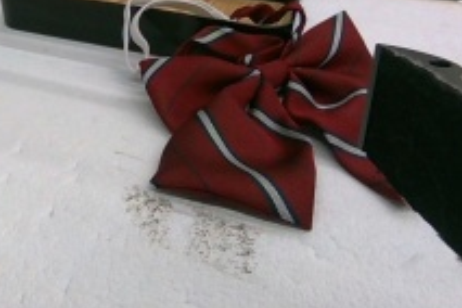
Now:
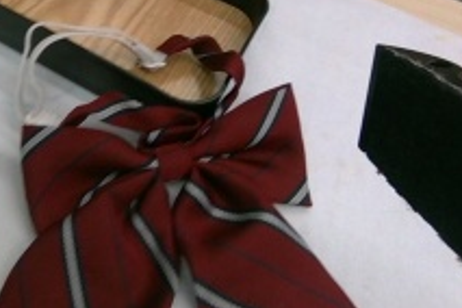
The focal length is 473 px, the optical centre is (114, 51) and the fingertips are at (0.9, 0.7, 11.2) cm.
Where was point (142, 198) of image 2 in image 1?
[255, 97]
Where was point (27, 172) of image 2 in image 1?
[151, 94]
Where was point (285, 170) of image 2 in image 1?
[362, 74]
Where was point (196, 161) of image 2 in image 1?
[290, 68]
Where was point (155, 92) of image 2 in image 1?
[241, 25]
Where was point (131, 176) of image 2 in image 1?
[242, 82]
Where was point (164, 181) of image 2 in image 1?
[270, 83]
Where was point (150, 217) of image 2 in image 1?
[268, 109]
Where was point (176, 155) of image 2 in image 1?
[272, 65]
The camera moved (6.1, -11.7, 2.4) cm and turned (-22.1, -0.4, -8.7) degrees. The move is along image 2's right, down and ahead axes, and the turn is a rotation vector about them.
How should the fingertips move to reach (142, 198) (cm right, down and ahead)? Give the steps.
Same point in image 1: (255, 97)
Lens distortion: small
With the camera's turn undone = (255, 97) rotated by (22.1, 0.4, 8.7) degrees = (268, -66)
Shift in y = -66 − 198 = -264 px
Pixels from centre = -66 − 51 = -117 px
Depth = (focal length × move down − pixels from centre × move ahead) / shift = (473 × (-11.7) − (-117) × 2.4) / (-264) = (-5534.1 − (-280.8)) / (-264) = -5253.3 / (-264) = 19.9 cm
Right of the camera = (x − centre x) × depth / focal length = (142 − 114) × 19.9 / 473 = 1.2 cm
Down from the camera = (y − centre y) × depth / focal length = (198 − 51) × 19.9 / 473 = 6.2 cm
Offset = (right, down, depth) − fingertips = (1.2, 6.2, 19.9) − (0.9, 0.7, 11.2) = (0.3, 5.5, 8.7) cm
Between the fingers? no
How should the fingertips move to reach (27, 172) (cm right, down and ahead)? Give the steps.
Same point in image 1: (151, 94)
Lens distortion: small
With the camera's turn undone = (151, 94) rotated by (22.1, 0.4, 8.7) degrees = (163, -86)
Shift in y = -86 − 172 = -258 px
Pixels from centre = -86 − 51 = -137 px
Depth = (focal length × move down − pixels from centre × move ahead) / shift = (473 × (-11.7) − (-137) × 2.4) / (-258) = (-5534.1 − (-328.8)) / (-258) = -5205.3 / (-258) = 20.2 cm
Right of the camera = (x − centre x) × depth / focal length = (27 − 114) × 20.2 / 473 = -3.7 cm
Down from the camera = (y − centre y) × depth / focal length = (172 − 51) × 20.2 / 473 = 5.2 cm
Offset = (right, down, depth) − fingertips = (-3.7, 5.2, 20.2) − (0.9, 0.7, 11.2) = (-4.6, 4.5, 9.0) cm
Between the fingers? no
